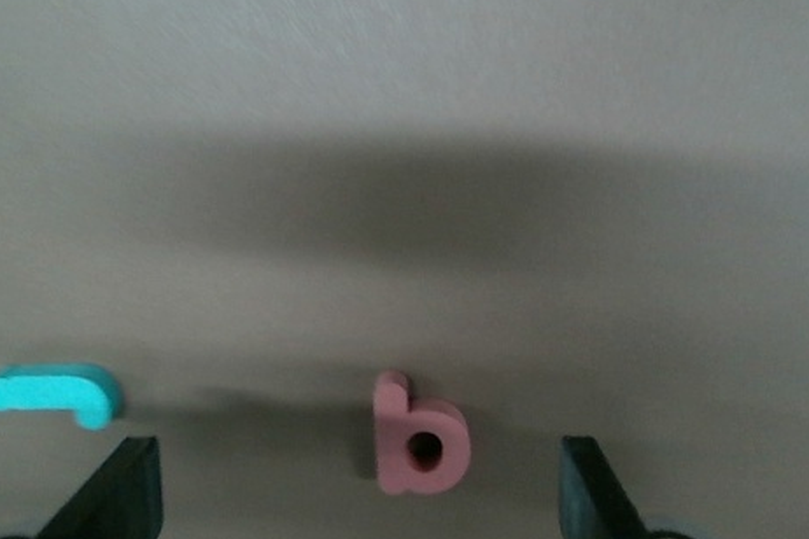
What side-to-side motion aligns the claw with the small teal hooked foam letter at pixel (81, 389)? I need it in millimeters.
left: 74 mm
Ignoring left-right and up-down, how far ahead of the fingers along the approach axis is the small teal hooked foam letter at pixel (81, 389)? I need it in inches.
0.5 in
